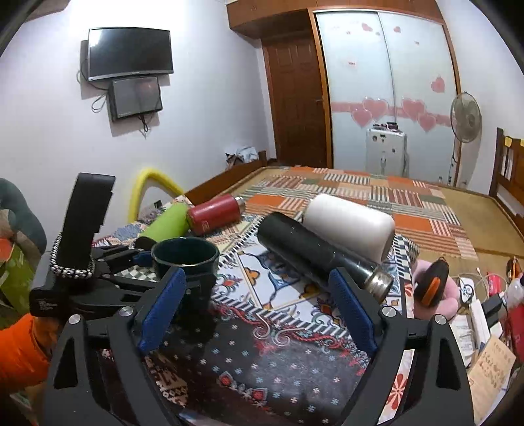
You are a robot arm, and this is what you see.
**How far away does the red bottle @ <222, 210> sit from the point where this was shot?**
It's roughly 0.418 m from the lens.

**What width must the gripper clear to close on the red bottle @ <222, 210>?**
0.061 m wide.

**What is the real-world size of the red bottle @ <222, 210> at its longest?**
0.128 m or so.

